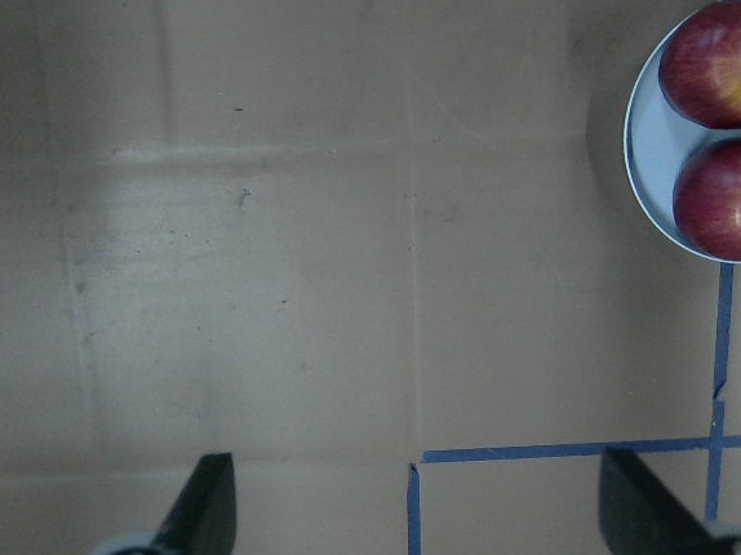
end-effector offset to the plate at pixel 660,138: 18.7 cm to the right, 10.9 cm up, 26.9 cm forward
gripper tip distance to the apple at pixel 720,56: 31.7 cm
